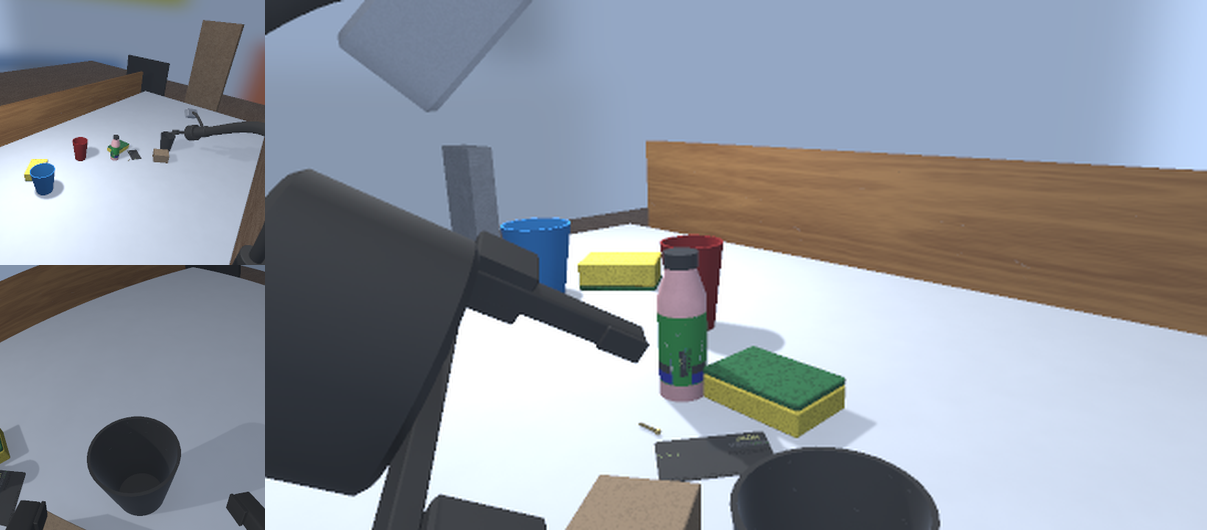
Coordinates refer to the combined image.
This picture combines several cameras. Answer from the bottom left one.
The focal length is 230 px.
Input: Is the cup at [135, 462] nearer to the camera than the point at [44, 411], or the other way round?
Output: That's the cup at [135, 462].
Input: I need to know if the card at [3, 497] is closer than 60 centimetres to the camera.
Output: yes
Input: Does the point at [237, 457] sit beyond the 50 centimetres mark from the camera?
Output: no
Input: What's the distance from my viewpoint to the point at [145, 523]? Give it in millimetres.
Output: It's roughly 234 millimetres from the lens.
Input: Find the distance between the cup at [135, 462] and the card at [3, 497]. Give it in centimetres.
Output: Just about 19.2 centimetres.
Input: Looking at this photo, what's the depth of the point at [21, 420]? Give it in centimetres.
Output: That's 37.5 centimetres.
